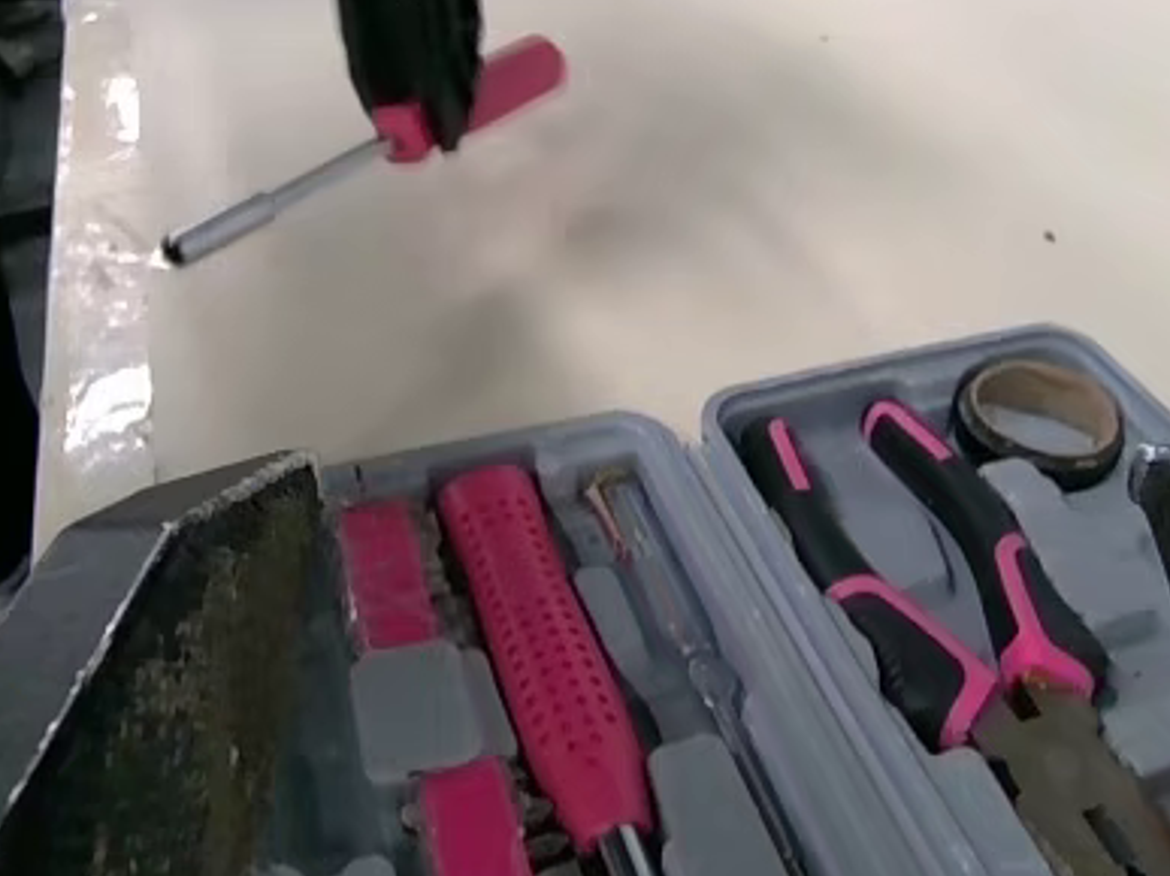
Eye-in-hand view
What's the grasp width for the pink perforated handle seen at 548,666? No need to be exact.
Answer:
2 cm.
